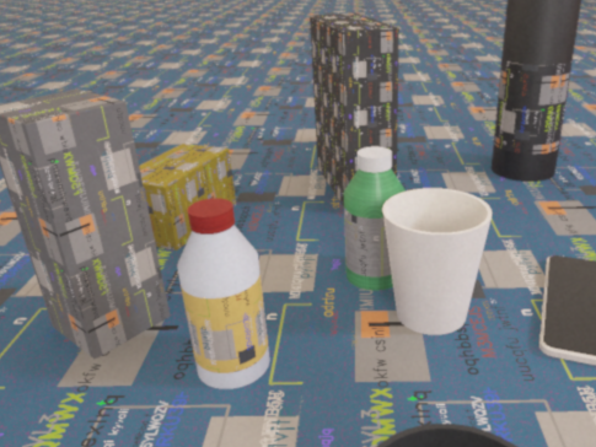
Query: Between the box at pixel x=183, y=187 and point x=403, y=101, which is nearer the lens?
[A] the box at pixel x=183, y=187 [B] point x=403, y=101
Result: [A] the box at pixel x=183, y=187
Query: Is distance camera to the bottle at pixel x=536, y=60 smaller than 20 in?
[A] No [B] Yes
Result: [A] No
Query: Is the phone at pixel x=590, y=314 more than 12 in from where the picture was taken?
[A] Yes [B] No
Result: [A] Yes
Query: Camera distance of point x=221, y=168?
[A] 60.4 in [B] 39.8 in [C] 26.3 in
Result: [C] 26.3 in
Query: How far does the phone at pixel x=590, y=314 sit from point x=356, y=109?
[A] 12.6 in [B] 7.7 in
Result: [A] 12.6 in
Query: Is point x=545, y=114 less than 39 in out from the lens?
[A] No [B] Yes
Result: [B] Yes
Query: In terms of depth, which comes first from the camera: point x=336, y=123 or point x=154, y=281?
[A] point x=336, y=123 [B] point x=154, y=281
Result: [B] point x=154, y=281
